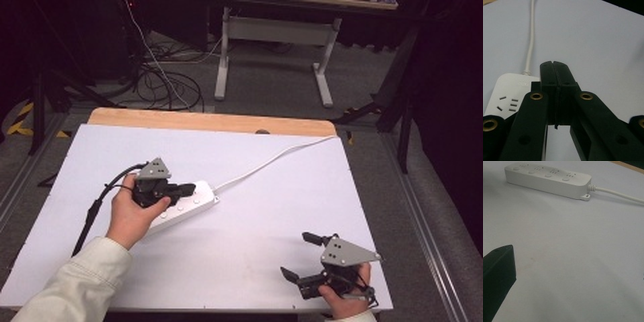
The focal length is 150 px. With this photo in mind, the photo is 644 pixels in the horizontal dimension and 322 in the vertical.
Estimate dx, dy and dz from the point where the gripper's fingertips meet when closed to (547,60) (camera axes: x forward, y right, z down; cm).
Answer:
(16.1, -1.9, -3.3)

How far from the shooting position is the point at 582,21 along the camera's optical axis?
0.38 metres

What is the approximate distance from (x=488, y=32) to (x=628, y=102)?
11.43 inches

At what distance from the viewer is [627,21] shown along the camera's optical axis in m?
0.42

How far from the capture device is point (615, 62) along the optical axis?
304mm

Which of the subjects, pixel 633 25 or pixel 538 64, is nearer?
pixel 538 64

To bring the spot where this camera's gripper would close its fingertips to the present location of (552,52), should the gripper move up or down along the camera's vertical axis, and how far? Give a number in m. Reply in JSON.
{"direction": "up", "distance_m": 0.049}

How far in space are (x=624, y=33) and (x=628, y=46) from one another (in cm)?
4.7

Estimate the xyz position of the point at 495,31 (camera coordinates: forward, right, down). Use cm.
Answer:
(28.7, -14.2, -10.4)

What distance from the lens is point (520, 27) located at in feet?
1.02

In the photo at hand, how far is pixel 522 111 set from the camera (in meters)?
0.06

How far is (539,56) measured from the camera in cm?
26.8

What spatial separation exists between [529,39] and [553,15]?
0.12 meters

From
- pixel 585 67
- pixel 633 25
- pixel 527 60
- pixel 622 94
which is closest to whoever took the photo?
pixel 527 60

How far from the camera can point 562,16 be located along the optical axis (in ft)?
1.24

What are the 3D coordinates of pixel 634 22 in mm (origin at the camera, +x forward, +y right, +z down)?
(429, 192, -159)

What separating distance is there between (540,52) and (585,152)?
0.23m

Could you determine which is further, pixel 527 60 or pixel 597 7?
pixel 597 7

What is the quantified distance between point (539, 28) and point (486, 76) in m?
0.17

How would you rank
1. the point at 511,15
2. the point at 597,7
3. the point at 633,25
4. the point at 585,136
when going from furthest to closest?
the point at 597,7
the point at 633,25
the point at 511,15
the point at 585,136

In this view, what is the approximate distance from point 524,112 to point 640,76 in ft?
0.92

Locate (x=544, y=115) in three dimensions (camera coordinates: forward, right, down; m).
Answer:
(0.063, -0.008, 0.015)

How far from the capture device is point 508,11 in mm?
343

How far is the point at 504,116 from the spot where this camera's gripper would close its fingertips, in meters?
0.08

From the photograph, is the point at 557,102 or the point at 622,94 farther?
the point at 622,94

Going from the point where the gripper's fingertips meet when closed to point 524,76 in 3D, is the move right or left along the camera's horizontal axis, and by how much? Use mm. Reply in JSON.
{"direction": "left", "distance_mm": 42}

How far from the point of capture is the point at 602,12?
0.43m
